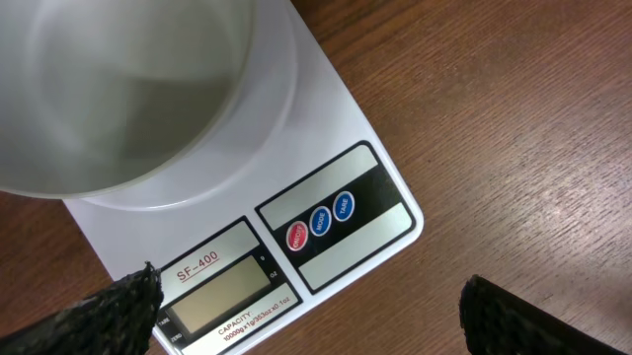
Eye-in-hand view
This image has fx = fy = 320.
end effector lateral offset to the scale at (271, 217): left: 2 centimeters
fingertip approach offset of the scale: 7 centimeters
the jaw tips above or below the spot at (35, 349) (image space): above
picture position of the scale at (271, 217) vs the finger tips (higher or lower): higher
